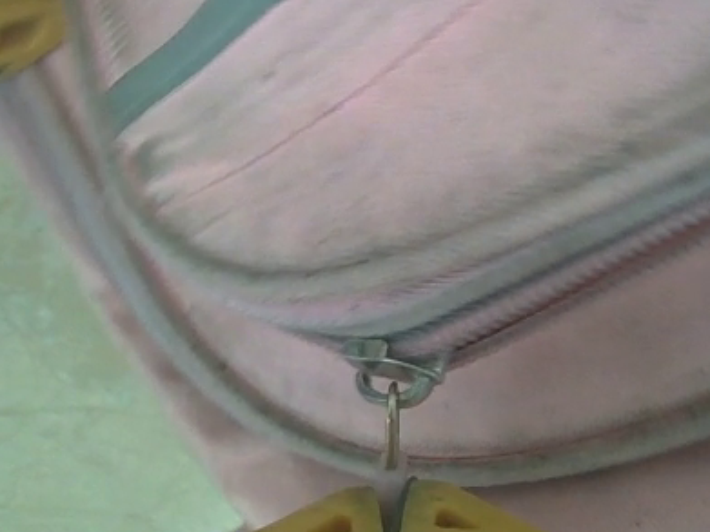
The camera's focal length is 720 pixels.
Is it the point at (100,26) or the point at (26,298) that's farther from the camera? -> the point at (26,298)
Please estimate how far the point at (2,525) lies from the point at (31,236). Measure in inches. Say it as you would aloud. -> four inches
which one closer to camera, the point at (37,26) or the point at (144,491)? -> the point at (37,26)
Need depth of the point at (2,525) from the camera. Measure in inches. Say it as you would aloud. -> nine inches
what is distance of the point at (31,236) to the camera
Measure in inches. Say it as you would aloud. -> nine inches
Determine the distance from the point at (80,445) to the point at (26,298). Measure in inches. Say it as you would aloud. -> two inches
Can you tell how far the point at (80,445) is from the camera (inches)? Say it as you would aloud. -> nine inches
